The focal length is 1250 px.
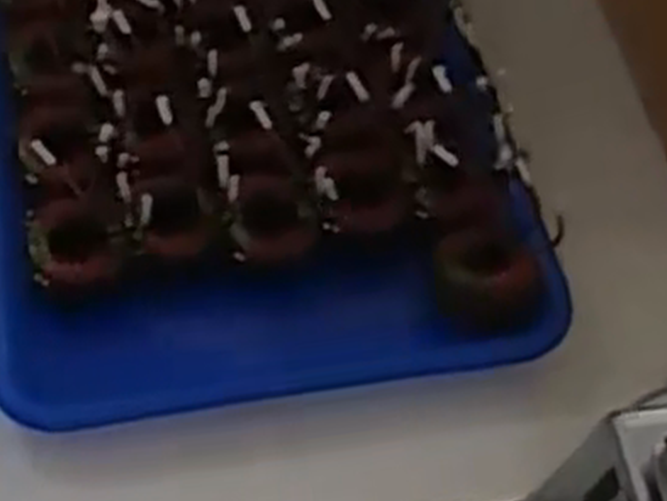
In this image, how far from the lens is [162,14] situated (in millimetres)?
560

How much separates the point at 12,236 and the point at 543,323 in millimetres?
231

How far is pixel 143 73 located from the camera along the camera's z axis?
1.892ft

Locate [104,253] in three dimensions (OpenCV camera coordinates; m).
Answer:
(-0.098, 0.002, 0.531)

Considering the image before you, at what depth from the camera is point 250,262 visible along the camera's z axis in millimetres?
552

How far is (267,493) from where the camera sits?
0.520m

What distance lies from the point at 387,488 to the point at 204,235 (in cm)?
13.0

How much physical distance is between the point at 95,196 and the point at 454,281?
6.25 inches

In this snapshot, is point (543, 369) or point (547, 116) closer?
point (543, 369)

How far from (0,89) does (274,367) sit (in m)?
0.201

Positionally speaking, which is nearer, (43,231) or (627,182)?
(43,231)

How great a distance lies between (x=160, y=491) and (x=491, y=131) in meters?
0.209

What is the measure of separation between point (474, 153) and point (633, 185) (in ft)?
0.472

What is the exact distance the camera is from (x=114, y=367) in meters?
0.526

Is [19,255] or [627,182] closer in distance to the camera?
[19,255]

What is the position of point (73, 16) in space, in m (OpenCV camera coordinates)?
(-0.125, -0.113, 0.587)

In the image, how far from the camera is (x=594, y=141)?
0.672 metres

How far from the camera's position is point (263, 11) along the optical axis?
58.3 cm

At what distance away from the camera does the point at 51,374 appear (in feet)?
1.690

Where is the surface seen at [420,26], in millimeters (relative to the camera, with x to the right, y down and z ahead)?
(42, -108, 598)

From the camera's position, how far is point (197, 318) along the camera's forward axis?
549mm
